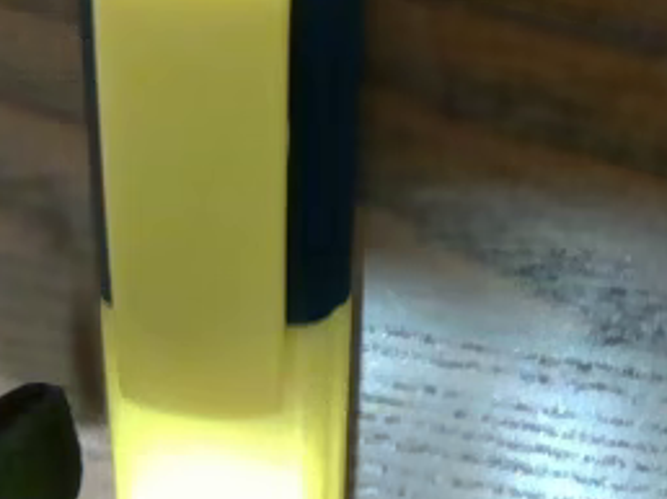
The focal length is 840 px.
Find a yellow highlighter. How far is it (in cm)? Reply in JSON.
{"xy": [221, 19], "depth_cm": 6.8}
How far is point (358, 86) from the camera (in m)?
0.079
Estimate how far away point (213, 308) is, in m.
0.077
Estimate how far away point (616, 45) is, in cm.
8.2
